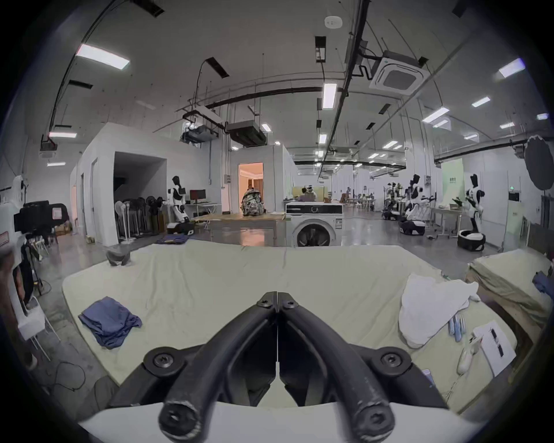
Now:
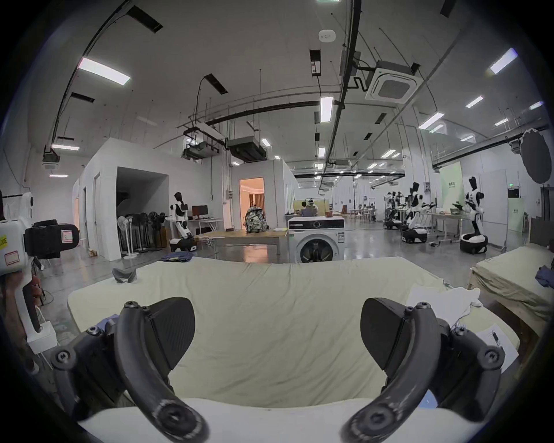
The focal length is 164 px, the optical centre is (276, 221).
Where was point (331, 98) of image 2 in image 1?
[334, 85]
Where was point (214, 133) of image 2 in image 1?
[213, 117]
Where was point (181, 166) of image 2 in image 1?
[179, 150]
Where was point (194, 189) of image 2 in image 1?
[192, 174]
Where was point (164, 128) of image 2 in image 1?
[163, 112]
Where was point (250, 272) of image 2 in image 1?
[245, 254]
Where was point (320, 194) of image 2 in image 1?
[319, 181]
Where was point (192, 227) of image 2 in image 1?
[190, 211]
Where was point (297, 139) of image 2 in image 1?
[298, 125]
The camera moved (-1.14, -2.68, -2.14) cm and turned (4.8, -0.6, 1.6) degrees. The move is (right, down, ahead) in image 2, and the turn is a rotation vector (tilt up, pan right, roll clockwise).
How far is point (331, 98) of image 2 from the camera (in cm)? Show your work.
Match in image 1: (334, 85)
Lens distortion: too large to triangulate
Depth by eye ~ 288.0 cm
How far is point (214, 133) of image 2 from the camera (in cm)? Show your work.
Match in image 1: (213, 117)
Lens distortion: too large to triangulate
Depth by eye ~ 435.0 cm
